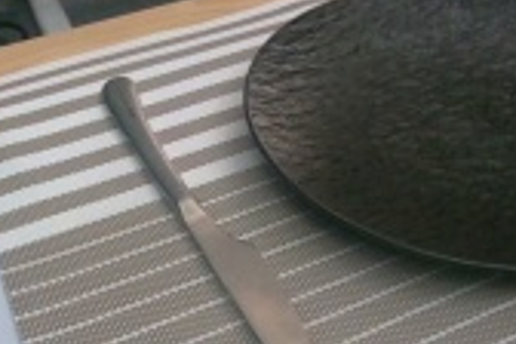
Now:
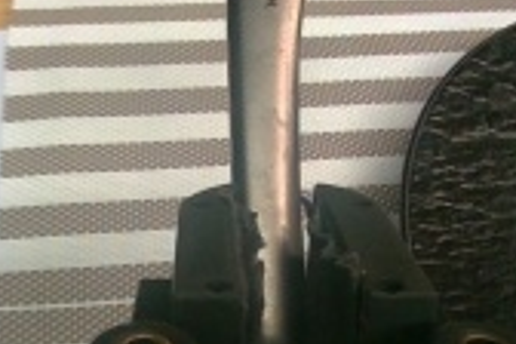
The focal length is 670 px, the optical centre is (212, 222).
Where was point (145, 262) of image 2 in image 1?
[98, 220]
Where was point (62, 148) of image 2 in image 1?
[18, 176]
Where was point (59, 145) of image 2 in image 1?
[16, 174]
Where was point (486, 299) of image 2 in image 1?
[319, 162]
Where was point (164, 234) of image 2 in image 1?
[105, 201]
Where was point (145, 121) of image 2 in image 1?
[70, 146]
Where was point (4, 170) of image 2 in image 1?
out of view
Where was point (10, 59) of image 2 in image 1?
out of view
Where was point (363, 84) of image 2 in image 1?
[209, 88]
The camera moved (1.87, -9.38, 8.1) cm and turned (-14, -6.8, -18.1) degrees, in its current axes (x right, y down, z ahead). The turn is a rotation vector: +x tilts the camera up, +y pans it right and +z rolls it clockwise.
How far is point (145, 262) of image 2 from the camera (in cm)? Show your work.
Same point in image 1: (98, 220)
Lens distortion: small
With the camera's turn undone = (98, 220) rotated by (14, 6.8, 18.1) degrees = (208, 32)
Parallax in y = 32 - 262 = -230 px
Pixels from centre = 32 - 222 = -190 px
Depth = (focal length * move down - pixels from centre * move ahead) / parallax = (670 * (-9.38) - (-190) * 8.1) / (-230) = (-6284.6 - (-1539)) / (-230) = -4745.6 / (-230) = 20.6 cm
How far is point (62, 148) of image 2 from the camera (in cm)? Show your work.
Same point in image 1: (18, 176)
Lens distortion: small
With the camera's turn undone = (18, 176) rotated by (14, 6.8, 18.1) degrees = (143, -38)
Parallax in y = -38 - 148 = -186 px
Pixels from centre = -38 - 222 = -260 px
Depth = (focal length * move down - pixels from centre * move ahead) / parallax = (670 * (-9.38) - (-260) * 8.1) / (-186) = (-6284.6 - (-2106)) / (-186) = -4178.6 / (-186) = 22.5 cm
